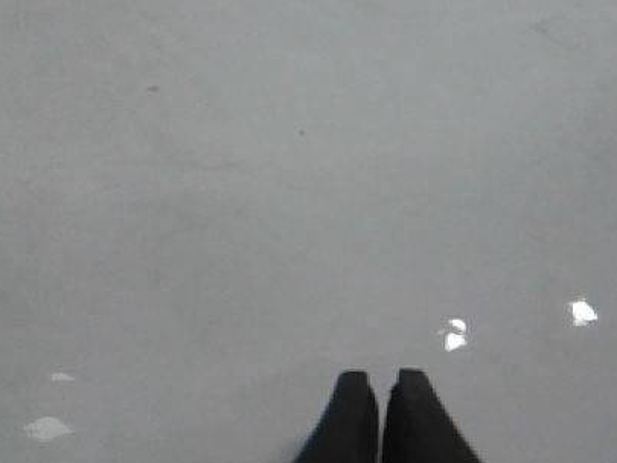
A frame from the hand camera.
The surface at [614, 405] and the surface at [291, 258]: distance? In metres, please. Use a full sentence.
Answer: The 3D distance between the surface at [614, 405] and the surface at [291, 258] comes to 0.069 m.
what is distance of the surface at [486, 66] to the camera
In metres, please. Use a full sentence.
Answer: The camera sees the surface at [486, 66] at a depth of 0.148 m.
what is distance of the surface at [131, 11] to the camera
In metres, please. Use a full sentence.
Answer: The distance from the camera to the surface at [131, 11] comes out to 0.159 m.
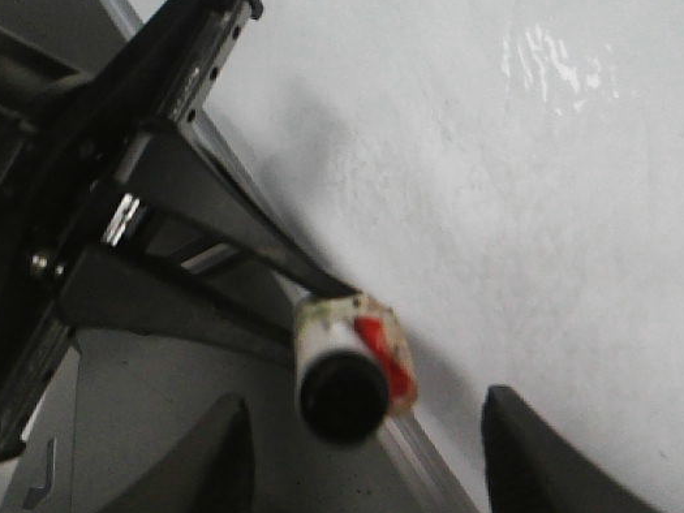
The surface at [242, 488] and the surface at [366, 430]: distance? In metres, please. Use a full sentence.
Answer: The 3D distance between the surface at [242, 488] and the surface at [366, 430] comes to 0.031 m.
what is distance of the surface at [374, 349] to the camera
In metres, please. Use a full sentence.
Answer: The camera sees the surface at [374, 349] at a depth of 0.137 m.
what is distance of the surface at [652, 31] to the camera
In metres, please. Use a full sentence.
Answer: The distance from the camera to the surface at [652, 31] comes out to 0.186 m.
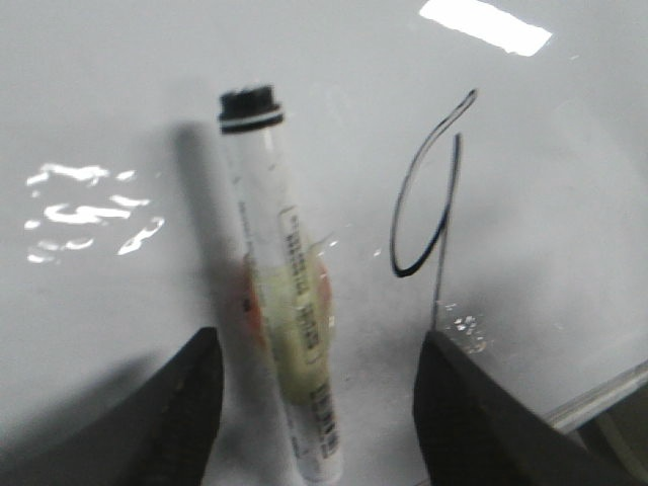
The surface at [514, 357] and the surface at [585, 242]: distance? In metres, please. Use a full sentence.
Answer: The 3D distance between the surface at [514, 357] and the surface at [585, 242] comes to 0.093 m.
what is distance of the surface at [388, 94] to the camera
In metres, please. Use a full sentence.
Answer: The camera sees the surface at [388, 94] at a depth of 0.177 m.
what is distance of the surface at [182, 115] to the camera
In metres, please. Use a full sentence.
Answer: The distance from the camera to the surface at [182, 115] comes out to 0.129 m.
